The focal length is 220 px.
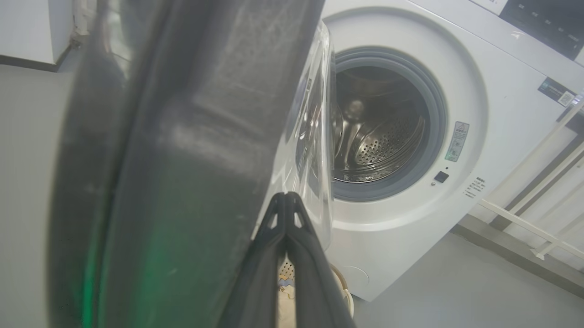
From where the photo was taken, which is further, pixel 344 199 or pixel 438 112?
pixel 344 199

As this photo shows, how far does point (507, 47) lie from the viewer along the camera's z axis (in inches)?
13.85

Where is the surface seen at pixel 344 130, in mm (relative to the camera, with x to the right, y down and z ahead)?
(121, -63, 510)

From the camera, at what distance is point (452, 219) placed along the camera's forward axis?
19.05 inches

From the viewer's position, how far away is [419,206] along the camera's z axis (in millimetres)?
505

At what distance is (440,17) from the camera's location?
35.0cm

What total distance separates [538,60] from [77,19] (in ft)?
6.452

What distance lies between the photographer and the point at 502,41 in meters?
0.351

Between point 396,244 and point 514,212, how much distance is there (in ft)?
4.362

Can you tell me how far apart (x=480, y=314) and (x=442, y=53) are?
991mm

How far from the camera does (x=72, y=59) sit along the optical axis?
113.6 centimetres

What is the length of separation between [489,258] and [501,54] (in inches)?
52.18

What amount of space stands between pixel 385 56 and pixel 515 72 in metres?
0.218

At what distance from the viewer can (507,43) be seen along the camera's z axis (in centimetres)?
35.0

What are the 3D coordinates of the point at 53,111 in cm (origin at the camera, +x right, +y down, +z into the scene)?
(-87.8, -17.7, 79.1)

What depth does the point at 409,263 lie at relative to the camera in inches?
21.96

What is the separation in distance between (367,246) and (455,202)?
0.222 metres

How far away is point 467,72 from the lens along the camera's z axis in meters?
0.376

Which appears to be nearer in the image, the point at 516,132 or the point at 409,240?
the point at 516,132

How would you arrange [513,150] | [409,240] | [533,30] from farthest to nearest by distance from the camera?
[409,240]
[513,150]
[533,30]

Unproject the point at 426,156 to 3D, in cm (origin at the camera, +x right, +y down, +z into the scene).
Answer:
(27.6, -0.4, 45.7)

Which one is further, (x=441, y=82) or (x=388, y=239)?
(x=388, y=239)

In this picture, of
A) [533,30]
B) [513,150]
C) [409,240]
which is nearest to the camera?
[533,30]
